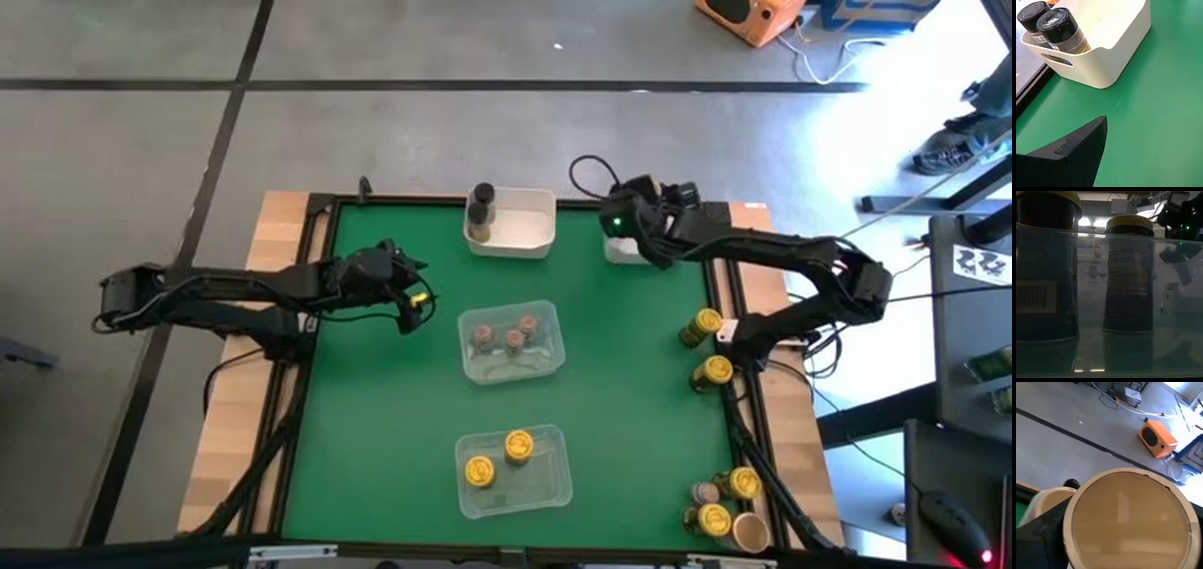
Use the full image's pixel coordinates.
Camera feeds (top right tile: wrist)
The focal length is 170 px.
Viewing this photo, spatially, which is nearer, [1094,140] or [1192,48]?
[1094,140]

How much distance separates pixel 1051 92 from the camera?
311 mm

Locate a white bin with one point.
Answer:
(1100, 47)

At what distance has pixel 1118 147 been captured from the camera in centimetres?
21.5

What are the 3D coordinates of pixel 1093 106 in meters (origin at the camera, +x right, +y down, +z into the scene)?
(-0.023, 0.019, 0.263)

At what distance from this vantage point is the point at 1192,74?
0.767 feet

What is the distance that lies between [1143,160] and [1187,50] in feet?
0.620

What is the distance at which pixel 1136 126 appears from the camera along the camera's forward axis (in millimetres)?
221

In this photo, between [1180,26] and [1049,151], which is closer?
[1049,151]

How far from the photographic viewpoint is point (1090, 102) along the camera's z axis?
270mm

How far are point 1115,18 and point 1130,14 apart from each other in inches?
1.63

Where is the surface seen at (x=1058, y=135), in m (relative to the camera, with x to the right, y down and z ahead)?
(-0.071, 0.061, 0.257)

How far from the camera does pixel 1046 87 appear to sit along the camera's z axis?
32.2 centimetres

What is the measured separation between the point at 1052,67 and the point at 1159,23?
215mm

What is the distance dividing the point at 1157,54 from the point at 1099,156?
22.8cm

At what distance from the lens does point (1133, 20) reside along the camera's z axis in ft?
0.836

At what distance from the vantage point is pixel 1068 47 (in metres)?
0.228
